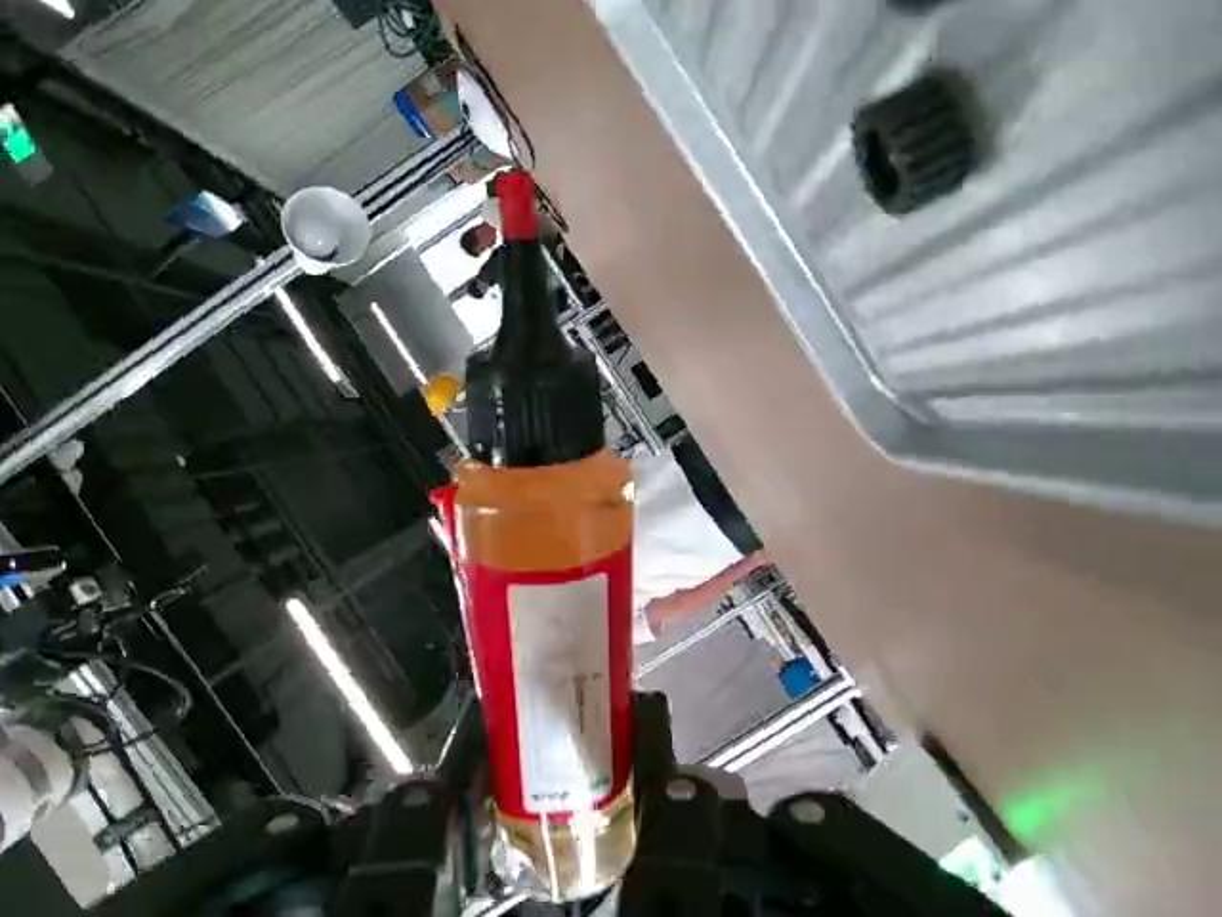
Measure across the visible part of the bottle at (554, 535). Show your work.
Real size ≈ 2.9 cm
Edge pixels: (451, 537), (631, 535)
Size in the image = √((631 − 451)² + (537 − 535)²) = 180 px
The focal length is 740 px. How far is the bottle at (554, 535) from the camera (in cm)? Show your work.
Distance from the camera = focal length × real size / size in the image = 740 × 2.9 / 180 = 11.9 cm
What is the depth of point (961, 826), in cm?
60.3
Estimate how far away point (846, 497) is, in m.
0.410
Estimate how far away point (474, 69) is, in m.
0.881
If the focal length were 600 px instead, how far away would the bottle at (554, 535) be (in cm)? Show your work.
Distance from the camera = focal length × real size / size in the image = 600 × 2.9 / 180 = 9.7 cm
